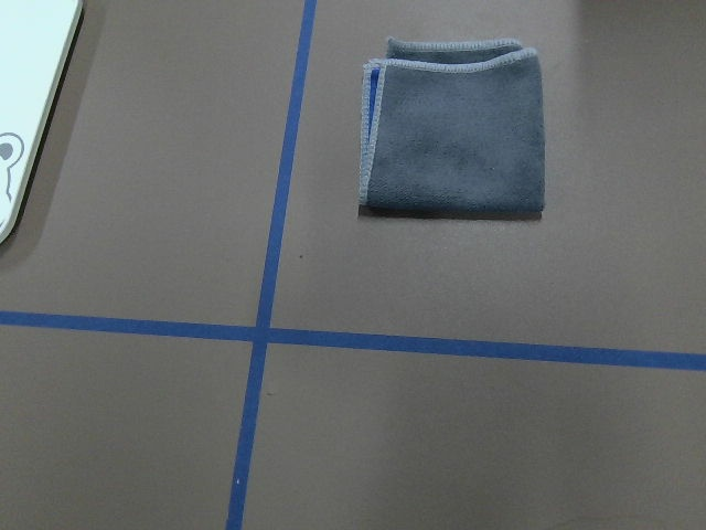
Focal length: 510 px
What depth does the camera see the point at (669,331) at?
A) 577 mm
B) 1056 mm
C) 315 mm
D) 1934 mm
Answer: C
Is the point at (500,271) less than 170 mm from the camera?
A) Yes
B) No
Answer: B
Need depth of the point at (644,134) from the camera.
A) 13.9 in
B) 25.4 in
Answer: A
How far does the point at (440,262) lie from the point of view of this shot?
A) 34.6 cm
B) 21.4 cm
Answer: A
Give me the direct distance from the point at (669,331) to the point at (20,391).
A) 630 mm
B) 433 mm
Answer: B
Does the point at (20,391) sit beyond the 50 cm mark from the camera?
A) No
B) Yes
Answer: A
